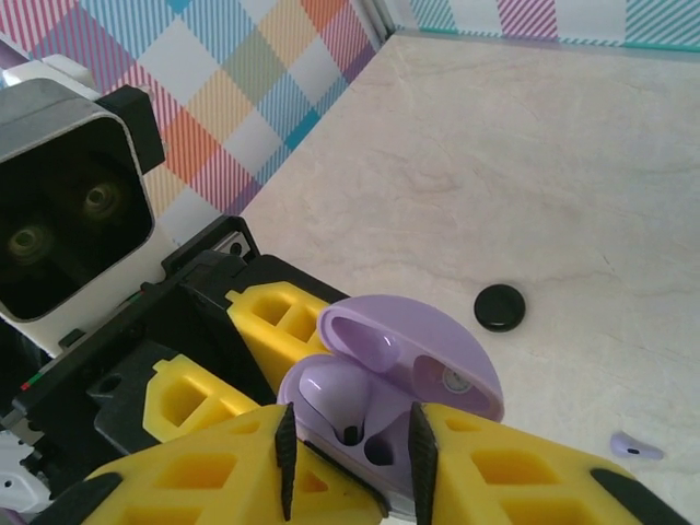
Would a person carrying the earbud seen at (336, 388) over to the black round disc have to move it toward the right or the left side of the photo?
right

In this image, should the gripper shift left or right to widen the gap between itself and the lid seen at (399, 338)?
left

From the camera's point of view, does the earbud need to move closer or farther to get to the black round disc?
farther

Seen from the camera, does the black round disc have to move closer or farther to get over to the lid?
closer

